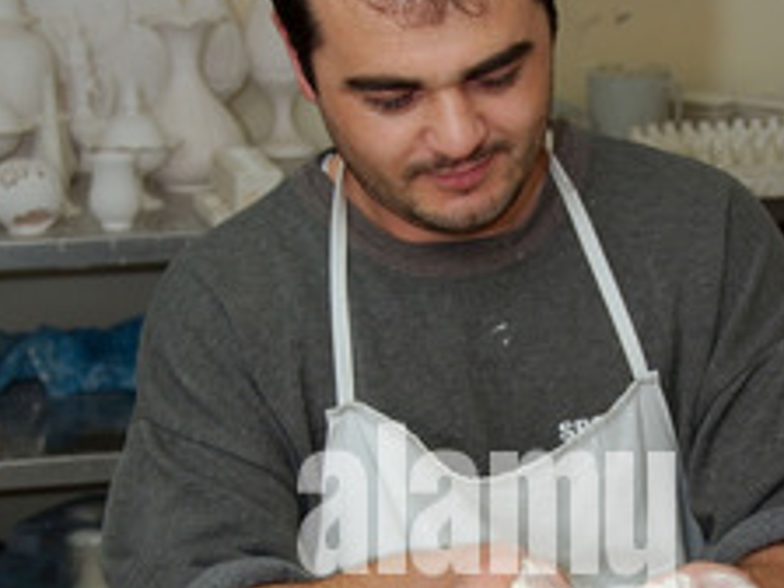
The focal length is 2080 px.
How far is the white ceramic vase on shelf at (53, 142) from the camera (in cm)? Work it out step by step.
Edges: (43, 81), (67, 196)
Real size: about 20.2 cm
Apparent size = sqrt((67 - 43)^2 + (196 - 81)^2) = 117 px
Depth = focal length * real size / apparent size = 2080 * 20.2 / 117 = 359.1 cm
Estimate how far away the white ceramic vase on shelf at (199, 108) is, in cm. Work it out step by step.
Edges: (179, 16), (197, 188)
Real size: about 30.6 cm
Apparent size = sqrt((197 - 179)^2 + (188 - 16)^2) = 173 px
Depth = focal length * real size / apparent size = 2080 * 30.6 / 173 = 367.9 cm
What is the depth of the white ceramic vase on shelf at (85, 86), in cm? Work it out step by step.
Edges: (71, 21), (85, 168)
Real size: about 26.6 cm
Apparent size = sqrt((85 - 71)^2 + (168 - 21)^2) = 148 px
Depth = focal length * real size / apparent size = 2080 * 26.6 / 148 = 373.8 cm
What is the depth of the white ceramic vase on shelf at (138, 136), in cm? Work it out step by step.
Edges: (129, 79), (148, 207)
Real size: about 21.7 cm
Apparent size = sqrt((148 - 129)^2 + (207 - 79)^2) = 129 px
Depth = focal length * real size / apparent size = 2080 * 21.7 / 129 = 349.9 cm
